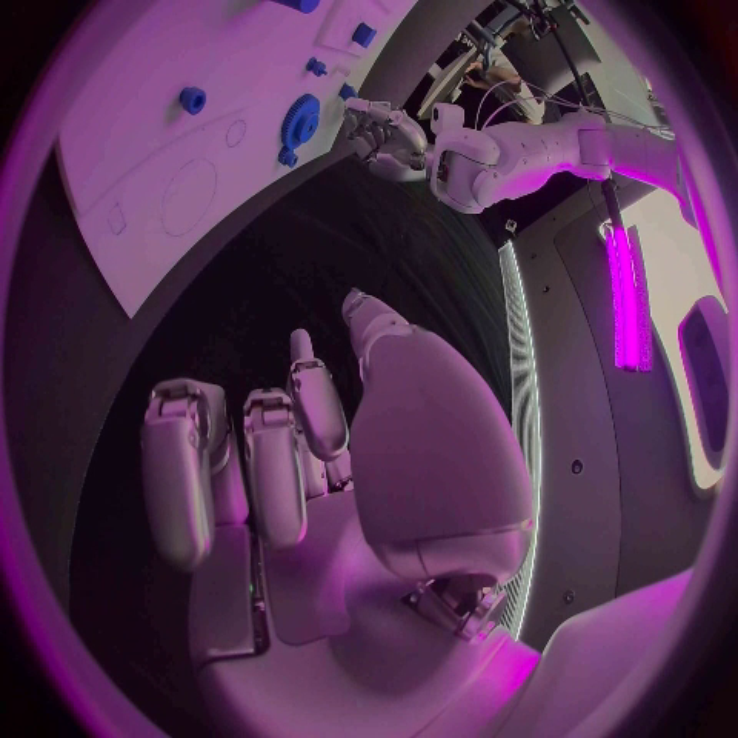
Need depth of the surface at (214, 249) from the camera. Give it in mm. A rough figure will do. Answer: 225
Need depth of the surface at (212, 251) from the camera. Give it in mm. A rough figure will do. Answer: 224
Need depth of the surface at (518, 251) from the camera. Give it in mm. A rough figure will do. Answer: 2217
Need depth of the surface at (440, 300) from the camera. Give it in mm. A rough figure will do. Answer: 1184
